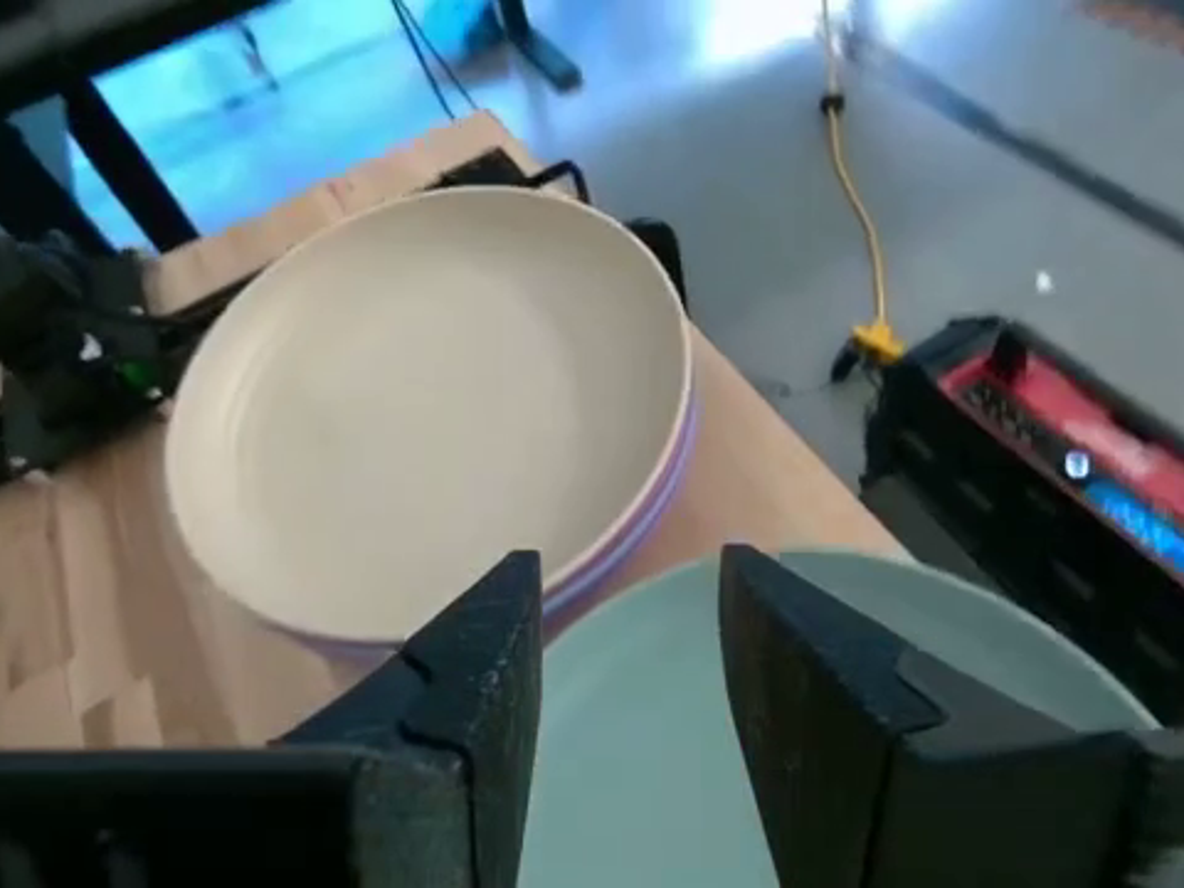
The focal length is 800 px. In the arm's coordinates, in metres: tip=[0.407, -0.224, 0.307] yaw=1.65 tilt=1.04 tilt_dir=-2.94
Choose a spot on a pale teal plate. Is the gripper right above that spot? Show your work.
Pale teal plate: pixel (645, 812)
Going straight down, the gripper lands at: (706, 837)
Error right in the image ≈ -0.016 m
Error up in the image ≈ 0.007 m
Image right, in the arm's axes = (cos(yaw), sin(yaw)) = (cos(1.65), sin(1.65)) = (-0.079, 0.997)
Image up, in the arm's axes = (-sin(yaw), cos(yaw)) = (-0.997, -0.079)
Move = error right × image right + error up × image up = -0.016 × (-0.079, 0.997) + 0.007 × (-0.997, -0.079) = (-0.006, -0.017) m
Target = tip + move = (0.407, -0.224) + (-0.006, -0.017) = (0.401, -0.241) m
Distance to move = √((-0.006)² + (-0.017)²) = 0.018 m
Lined up (within 0.02 m)? 0.018 < 0.02, so yes
